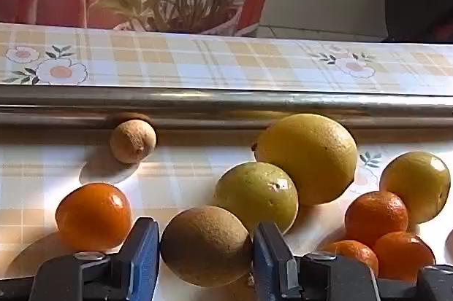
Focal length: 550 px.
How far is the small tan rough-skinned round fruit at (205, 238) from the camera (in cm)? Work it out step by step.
Physical size: about 2.2 cm
Endpoints: (205, 206), (205, 286)
Size in pixels = 286 - 206 = 80 px
Distance from the camera = focal length * physical size / size in pixels = 550 * 2.2 / 80 = 15.1 cm
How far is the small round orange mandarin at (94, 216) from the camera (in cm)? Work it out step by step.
Physical size: about 3.8 cm
Endpoints: (55, 216), (131, 216)
Size in pixels = 131 - 55 = 76 px
Distance from the camera = focal length * physical size / size in pixels = 550 * 3.8 / 76 = 27.5 cm
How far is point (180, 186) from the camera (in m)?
0.327
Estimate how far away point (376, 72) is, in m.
0.503
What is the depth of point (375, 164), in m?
0.382
